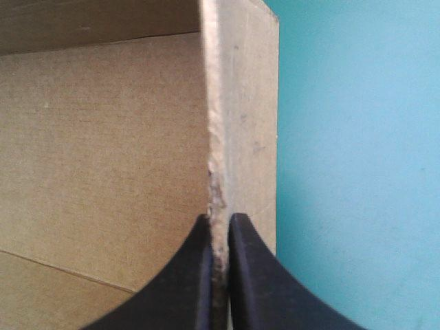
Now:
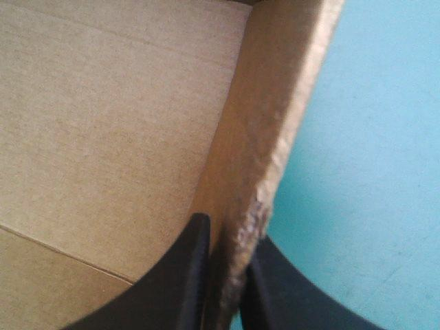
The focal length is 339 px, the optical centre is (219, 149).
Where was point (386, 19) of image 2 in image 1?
[320, 102]
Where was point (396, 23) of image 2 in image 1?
[325, 104]
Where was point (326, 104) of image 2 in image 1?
[290, 142]
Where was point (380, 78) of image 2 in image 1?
[317, 130]
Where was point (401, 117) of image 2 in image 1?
[328, 150]
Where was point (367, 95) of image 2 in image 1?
[311, 138]
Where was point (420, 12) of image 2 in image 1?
[337, 99]
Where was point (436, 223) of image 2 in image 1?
[347, 205]
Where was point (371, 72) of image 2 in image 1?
[313, 127]
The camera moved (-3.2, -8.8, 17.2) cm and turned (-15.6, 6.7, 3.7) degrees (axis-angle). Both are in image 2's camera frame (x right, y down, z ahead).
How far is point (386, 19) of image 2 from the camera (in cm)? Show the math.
Same point in image 1: (320, 102)
Lens distortion: small
With the camera's turn undone = (320, 102) rotated by (15.6, -6.7, -3.7) degrees = (278, -1)
Shift in x = 278 − 386 = -108 px
Pixels from centre = 278 − 219 = 59 px
Depth = (focal length × move right − pixels from centre × move ahead) / shift = (339 × (-3.2) − 59 × 17.2) / (-108) = (-1084.8 − 1014.8) / (-108) = -2099.6 / (-108) = 19.4 cm
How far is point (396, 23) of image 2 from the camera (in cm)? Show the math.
Same point in image 1: (325, 104)
Lens distortion: small
With the camera's turn undone = (325, 104) rotated by (15.6, -6.7, -3.7) degrees = (283, 1)
Shift in x = 283 − 396 = -113 px
Pixels from centre = 283 − 219 = 64 px
Depth = (focal length × move right − pixels from centre × move ahead) / shift = (339 × (-3.2) − 64 × 17.2) / (-113) = (-1084.8 − 1100.8) / (-113) = -2185.6 / (-113) = 19.3 cm
